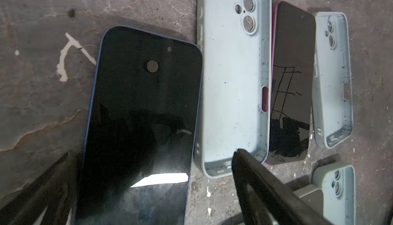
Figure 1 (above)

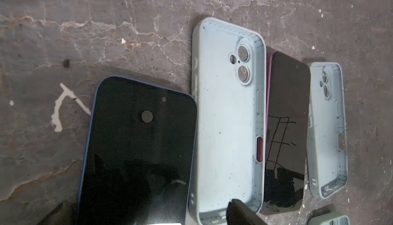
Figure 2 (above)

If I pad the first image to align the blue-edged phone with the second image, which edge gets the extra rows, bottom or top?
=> top
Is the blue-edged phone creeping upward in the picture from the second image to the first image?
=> yes
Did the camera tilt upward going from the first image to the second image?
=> yes
